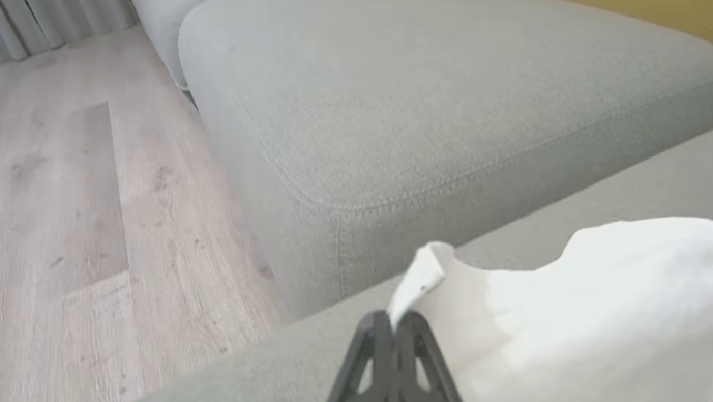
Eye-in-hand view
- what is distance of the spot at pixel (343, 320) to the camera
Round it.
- 12 in
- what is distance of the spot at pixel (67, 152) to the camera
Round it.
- 66 in
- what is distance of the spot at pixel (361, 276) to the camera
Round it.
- 18 in
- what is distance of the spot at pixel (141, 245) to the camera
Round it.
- 44 in
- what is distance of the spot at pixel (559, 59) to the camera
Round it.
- 23 in
